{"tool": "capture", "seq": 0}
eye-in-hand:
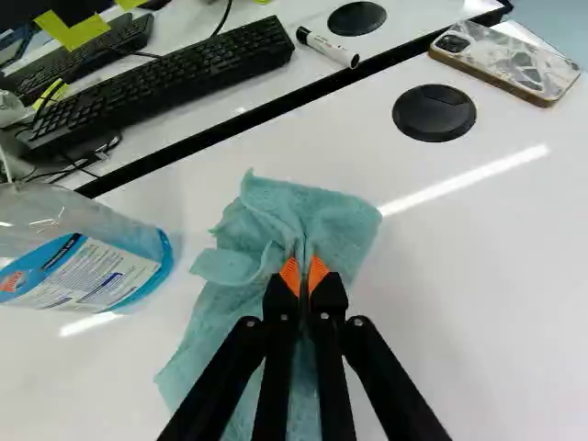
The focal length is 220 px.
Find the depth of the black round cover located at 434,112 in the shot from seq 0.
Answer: 25.5 cm.
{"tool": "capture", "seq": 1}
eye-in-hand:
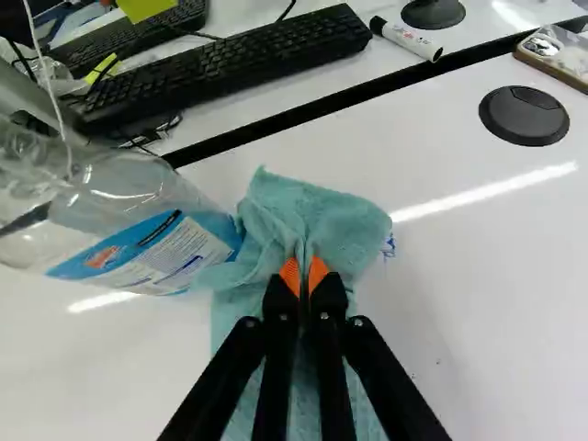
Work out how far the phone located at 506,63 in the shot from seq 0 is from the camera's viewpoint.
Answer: Looks like 25.0 cm.
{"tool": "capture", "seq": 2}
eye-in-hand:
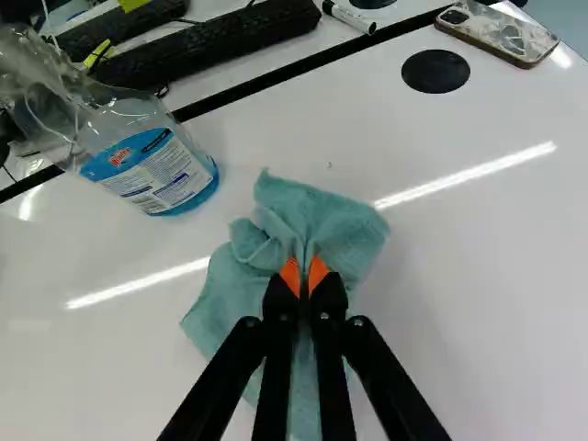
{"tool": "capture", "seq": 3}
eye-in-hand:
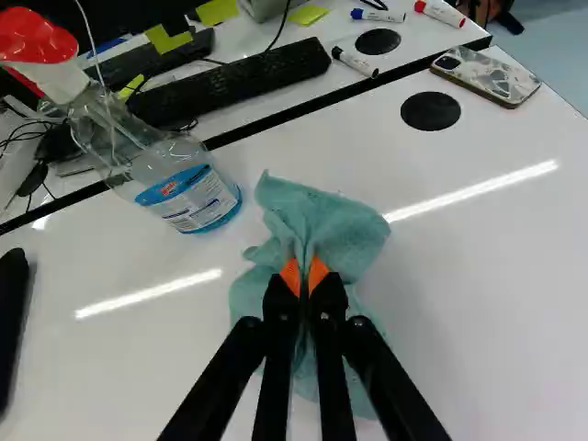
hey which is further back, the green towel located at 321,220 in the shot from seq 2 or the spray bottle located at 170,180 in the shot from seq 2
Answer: The spray bottle is the more distant one.
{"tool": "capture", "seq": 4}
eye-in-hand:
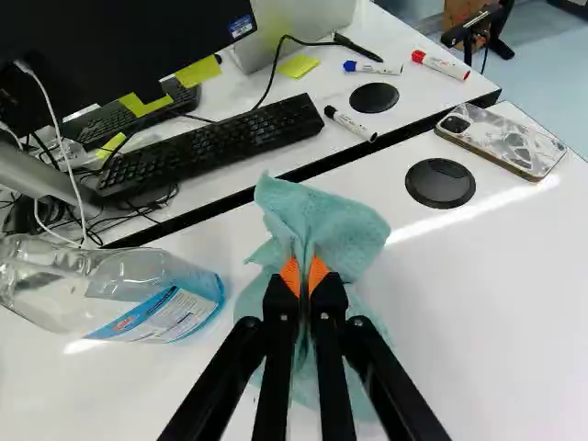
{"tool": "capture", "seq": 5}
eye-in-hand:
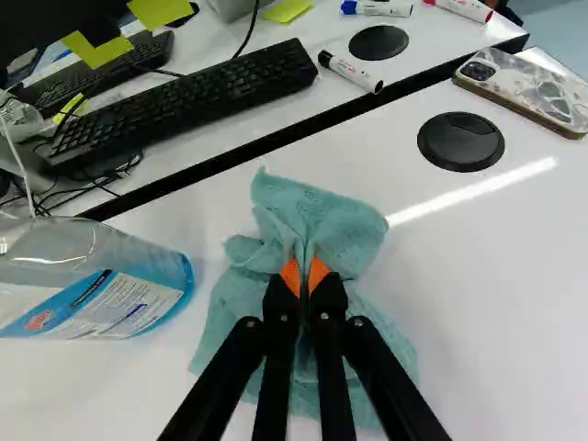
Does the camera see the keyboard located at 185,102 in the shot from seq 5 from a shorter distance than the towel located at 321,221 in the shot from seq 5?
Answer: Nope.
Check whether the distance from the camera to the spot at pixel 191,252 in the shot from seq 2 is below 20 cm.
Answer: Nope.
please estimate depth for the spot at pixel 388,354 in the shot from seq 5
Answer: Around 10.4 cm.
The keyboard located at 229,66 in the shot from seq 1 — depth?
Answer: 30.9 cm from the camera.
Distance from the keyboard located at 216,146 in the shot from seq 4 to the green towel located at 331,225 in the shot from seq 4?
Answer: My estimate is 33.3 cm.
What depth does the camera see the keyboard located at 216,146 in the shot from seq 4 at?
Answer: It's 39.9 cm away.
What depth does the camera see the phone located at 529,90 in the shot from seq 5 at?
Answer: 25.1 cm.
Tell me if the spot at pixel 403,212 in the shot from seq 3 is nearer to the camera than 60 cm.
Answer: Yep.
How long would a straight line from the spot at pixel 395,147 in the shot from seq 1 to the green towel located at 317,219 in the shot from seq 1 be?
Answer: It's about 15.7 cm.
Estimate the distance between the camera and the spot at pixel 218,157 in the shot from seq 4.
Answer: Its depth is about 39.1 cm.
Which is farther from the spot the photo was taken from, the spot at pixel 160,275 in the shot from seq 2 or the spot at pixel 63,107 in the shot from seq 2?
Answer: The spot at pixel 160,275 in the shot from seq 2 is farther.
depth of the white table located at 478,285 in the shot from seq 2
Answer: It's 21.1 cm away.
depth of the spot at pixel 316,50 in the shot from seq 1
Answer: Close to 29.6 cm.
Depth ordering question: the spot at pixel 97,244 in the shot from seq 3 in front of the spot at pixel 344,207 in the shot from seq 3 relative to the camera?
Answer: Nope.
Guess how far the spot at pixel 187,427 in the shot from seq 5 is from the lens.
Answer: Maybe 7.8 cm.
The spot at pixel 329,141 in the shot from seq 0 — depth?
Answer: Close to 26.9 cm.
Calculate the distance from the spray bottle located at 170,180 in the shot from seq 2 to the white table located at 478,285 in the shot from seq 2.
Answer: That's roughly 34.0 cm.
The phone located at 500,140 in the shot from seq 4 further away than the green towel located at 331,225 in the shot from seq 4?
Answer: Yep.
